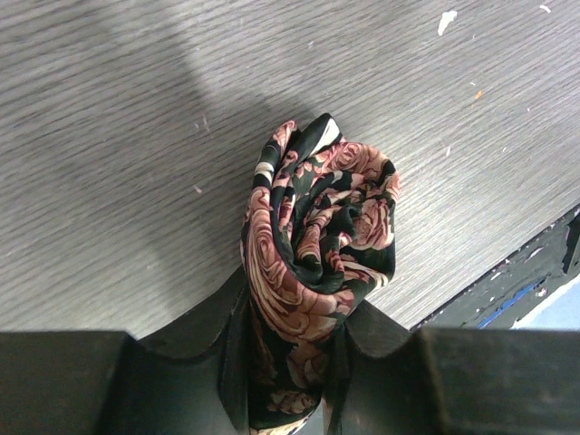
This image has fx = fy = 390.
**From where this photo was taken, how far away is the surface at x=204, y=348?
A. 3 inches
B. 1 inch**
A

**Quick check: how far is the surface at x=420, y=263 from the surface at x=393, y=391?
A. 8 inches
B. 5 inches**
A

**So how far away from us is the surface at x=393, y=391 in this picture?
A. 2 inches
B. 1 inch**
A

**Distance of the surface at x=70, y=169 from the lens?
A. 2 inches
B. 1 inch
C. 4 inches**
C

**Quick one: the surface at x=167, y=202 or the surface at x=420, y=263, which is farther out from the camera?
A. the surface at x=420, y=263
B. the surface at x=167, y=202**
A

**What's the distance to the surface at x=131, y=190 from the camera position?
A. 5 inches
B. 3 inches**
A

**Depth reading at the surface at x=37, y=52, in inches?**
4 inches.

